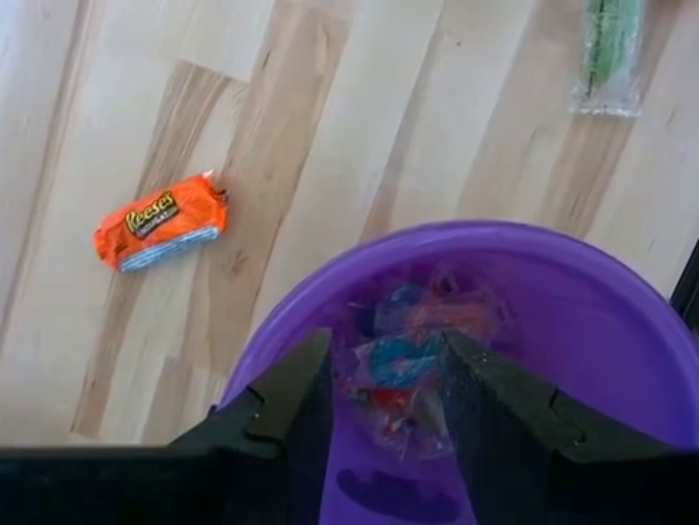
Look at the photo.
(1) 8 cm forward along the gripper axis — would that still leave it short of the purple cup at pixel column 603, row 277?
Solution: No.
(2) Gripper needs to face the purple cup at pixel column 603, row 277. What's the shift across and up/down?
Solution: Right 6.8 cm / up 0.4 cm.
